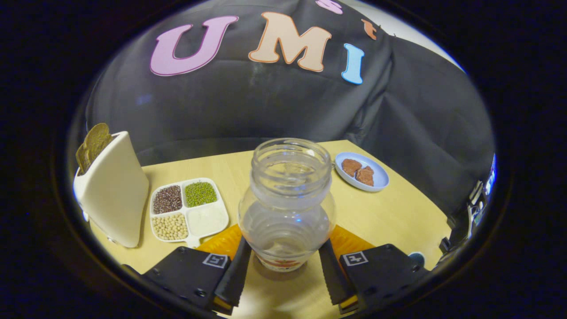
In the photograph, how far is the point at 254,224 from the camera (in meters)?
0.081

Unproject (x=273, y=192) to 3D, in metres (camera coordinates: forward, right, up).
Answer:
(0.070, -0.007, -0.015)

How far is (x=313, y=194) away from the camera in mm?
72

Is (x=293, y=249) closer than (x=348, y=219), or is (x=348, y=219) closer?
(x=293, y=249)

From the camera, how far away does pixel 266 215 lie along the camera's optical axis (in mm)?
79

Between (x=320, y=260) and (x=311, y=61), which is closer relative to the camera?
(x=320, y=260)

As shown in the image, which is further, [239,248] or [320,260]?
[320,260]

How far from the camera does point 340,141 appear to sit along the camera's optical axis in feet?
2.174

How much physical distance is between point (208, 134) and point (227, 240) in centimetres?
48.1

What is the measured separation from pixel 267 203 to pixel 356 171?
0.404m

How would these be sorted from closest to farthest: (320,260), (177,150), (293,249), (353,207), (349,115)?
(293,249), (320,260), (353,207), (177,150), (349,115)

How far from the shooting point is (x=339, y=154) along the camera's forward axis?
1.525ft

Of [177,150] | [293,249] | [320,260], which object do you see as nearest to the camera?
[293,249]

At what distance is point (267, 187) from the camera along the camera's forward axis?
7.0cm

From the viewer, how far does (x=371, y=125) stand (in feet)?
2.775

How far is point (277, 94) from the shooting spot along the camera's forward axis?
0.489 metres

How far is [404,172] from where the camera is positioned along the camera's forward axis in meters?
0.798

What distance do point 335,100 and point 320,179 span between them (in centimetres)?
70.0

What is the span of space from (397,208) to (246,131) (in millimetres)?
593

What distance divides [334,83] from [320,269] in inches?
29.99

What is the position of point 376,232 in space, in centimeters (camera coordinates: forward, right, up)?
(23.4, 18.8, -16.3)

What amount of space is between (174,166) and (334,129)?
2.386 feet

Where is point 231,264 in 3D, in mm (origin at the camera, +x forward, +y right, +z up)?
(64, -34, -70)
